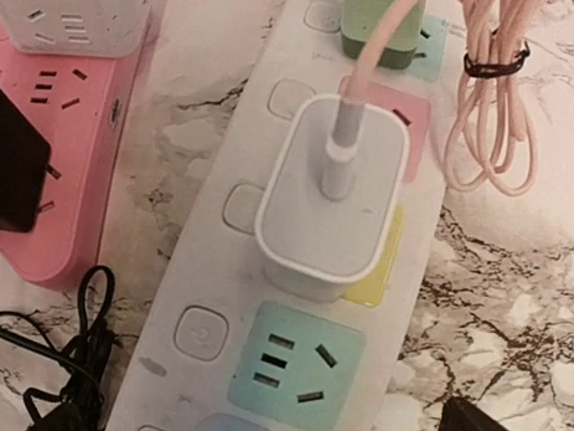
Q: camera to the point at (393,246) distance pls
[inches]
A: 5.1 in
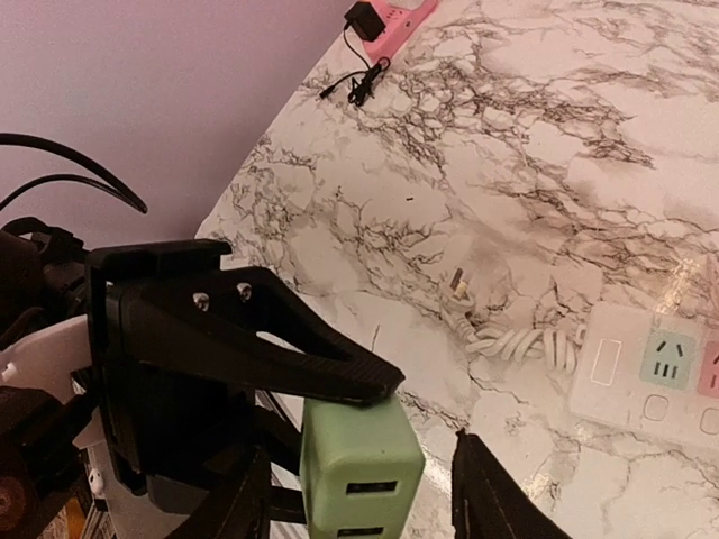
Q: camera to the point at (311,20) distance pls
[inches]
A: 25.0 in
